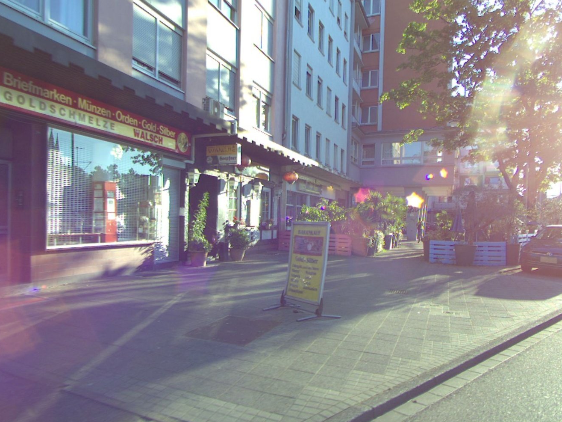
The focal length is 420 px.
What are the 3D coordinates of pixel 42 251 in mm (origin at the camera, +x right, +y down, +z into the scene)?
(-4313, 691, 7313)

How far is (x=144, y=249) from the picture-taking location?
9974mm

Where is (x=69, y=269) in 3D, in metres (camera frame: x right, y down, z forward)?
(-4.10, 1.09, 7.89)

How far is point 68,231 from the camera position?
807cm

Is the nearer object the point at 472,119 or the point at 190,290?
the point at 190,290

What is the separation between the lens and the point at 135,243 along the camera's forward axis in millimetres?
9670

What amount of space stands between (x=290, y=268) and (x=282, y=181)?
1182 cm

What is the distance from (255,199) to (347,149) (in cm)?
1621

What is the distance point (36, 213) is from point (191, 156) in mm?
5156

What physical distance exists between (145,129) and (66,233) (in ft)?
9.97

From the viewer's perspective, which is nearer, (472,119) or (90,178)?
(90,178)

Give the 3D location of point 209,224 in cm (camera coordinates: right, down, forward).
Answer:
(-225, 41, 1321)

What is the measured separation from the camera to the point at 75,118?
7.79 meters

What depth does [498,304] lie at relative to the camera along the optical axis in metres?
7.89

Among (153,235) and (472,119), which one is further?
(472,119)

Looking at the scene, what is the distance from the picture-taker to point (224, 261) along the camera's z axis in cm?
1226

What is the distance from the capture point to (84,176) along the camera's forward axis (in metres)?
8.92

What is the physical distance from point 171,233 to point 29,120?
15.8ft

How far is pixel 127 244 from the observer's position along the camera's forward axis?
944 centimetres

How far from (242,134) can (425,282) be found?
6.04m

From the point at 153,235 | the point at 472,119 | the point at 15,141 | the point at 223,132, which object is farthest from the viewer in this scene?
the point at 472,119

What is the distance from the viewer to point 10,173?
24.2ft

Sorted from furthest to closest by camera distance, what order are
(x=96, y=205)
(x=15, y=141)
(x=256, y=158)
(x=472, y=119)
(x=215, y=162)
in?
(x=472, y=119)
(x=256, y=158)
(x=215, y=162)
(x=96, y=205)
(x=15, y=141)
